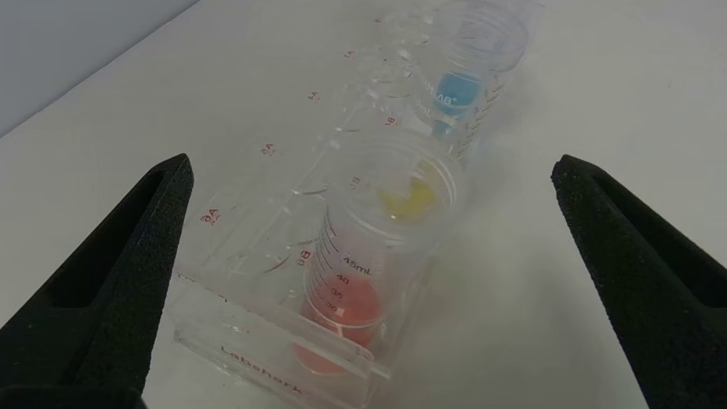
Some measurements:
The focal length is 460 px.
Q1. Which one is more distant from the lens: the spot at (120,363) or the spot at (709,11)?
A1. That's the spot at (709,11).

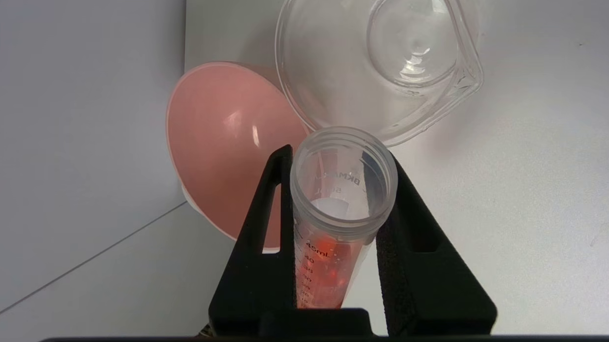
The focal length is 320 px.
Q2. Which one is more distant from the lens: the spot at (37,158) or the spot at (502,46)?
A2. That's the spot at (37,158).

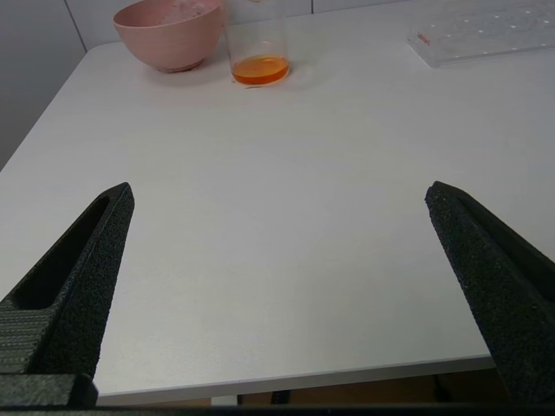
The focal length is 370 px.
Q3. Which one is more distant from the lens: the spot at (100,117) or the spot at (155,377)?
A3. That's the spot at (100,117).

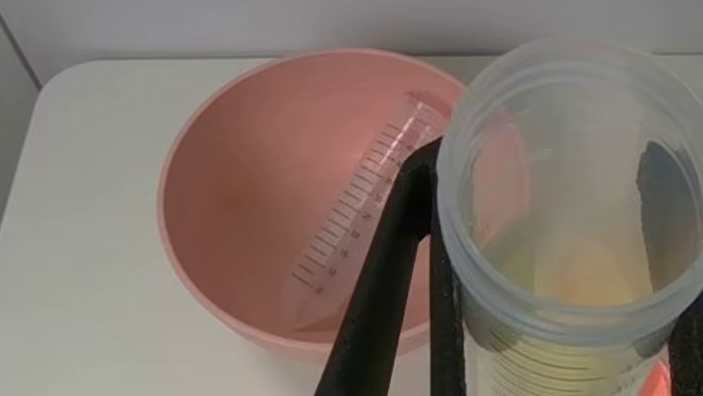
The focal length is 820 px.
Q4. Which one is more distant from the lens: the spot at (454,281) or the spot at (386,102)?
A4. That's the spot at (386,102).

